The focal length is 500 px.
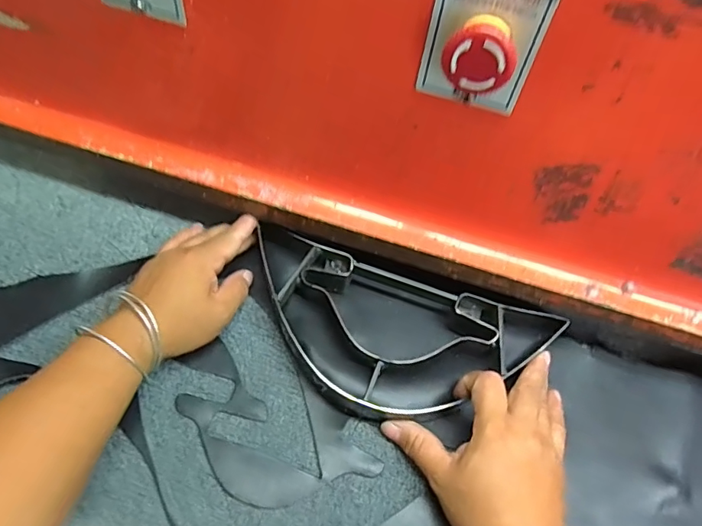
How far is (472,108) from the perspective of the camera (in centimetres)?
31.0

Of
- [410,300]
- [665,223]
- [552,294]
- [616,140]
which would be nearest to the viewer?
[616,140]

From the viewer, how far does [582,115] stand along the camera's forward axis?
294 mm

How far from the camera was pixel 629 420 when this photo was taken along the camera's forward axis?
40.7cm

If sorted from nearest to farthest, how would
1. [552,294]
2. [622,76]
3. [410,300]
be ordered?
[622,76]
[552,294]
[410,300]

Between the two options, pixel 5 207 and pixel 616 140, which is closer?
pixel 616 140

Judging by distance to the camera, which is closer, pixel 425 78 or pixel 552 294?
pixel 425 78

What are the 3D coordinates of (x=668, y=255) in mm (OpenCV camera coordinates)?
(228, -5, 362)

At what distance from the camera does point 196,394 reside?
389 mm

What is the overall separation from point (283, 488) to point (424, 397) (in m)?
0.12

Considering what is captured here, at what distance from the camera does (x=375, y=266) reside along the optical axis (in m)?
0.43

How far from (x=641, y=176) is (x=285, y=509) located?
324 millimetres

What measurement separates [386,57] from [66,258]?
32.6 cm

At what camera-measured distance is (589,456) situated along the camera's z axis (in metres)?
0.39

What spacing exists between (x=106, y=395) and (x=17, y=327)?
0.14 m

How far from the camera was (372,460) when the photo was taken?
14.78 inches

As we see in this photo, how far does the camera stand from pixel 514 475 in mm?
322

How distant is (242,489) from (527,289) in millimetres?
262

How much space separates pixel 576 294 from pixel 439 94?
0.19 metres

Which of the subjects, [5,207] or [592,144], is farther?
[5,207]

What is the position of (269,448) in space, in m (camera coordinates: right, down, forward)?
(-0.060, 0.138, 0.374)

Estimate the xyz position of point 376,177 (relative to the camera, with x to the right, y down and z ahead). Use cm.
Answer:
(2.0, -6.6, 38.9)

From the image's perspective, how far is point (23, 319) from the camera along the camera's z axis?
404 mm
